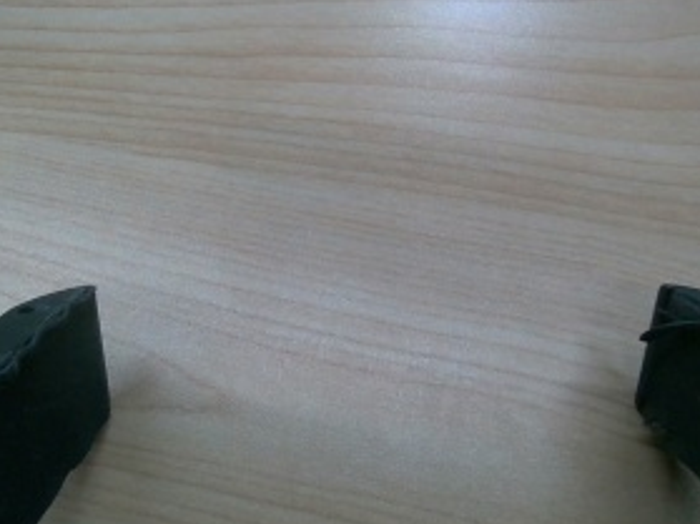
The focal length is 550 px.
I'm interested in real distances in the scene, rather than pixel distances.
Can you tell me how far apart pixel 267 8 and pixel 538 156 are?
80 mm

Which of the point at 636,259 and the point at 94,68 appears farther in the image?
the point at 94,68

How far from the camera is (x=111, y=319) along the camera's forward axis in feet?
0.336

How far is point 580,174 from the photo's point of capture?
121 mm

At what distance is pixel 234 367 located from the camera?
0.099m

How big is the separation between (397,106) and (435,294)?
0.048 meters

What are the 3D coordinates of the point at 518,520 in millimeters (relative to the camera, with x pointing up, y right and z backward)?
(-42, 27, -89)

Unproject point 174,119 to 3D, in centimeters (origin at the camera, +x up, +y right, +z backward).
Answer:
(3.3, -4.1, -12.6)

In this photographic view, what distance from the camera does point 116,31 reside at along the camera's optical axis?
0.454 ft

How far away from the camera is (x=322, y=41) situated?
139 millimetres

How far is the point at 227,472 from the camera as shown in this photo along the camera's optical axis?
9.0 centimetres

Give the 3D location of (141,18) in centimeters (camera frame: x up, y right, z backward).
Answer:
(6.4, -5.5, -14.1)

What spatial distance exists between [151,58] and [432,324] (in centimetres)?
9.5

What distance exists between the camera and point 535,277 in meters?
0.109

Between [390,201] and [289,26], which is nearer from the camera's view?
[390,201]

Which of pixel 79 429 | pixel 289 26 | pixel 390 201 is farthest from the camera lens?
pixel 289 26

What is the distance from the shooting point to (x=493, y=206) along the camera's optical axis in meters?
0.117

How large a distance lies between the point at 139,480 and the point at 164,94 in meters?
0.087

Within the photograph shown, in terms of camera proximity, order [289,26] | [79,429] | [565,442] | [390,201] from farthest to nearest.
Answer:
[289,26], [390,201], [565,442], [79,429]

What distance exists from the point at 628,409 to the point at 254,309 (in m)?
0.070

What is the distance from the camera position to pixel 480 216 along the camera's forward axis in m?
0.115

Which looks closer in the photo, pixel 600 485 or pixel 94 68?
pixel 600 485

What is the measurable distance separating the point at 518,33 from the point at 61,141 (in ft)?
0.376
